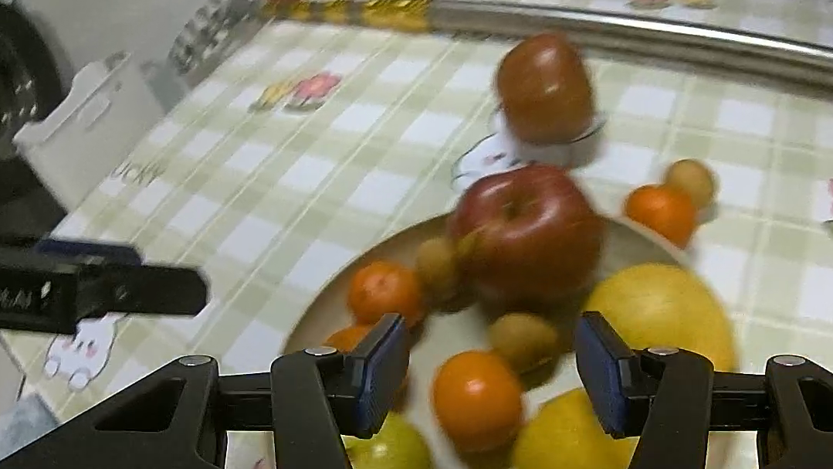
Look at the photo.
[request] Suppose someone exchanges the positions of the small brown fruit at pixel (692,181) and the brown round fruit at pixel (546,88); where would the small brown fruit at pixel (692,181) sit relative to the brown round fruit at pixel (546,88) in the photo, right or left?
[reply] left
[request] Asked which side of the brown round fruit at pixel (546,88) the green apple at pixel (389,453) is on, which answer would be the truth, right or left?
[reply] left
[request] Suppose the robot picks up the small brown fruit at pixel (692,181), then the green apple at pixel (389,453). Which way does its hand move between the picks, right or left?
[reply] left
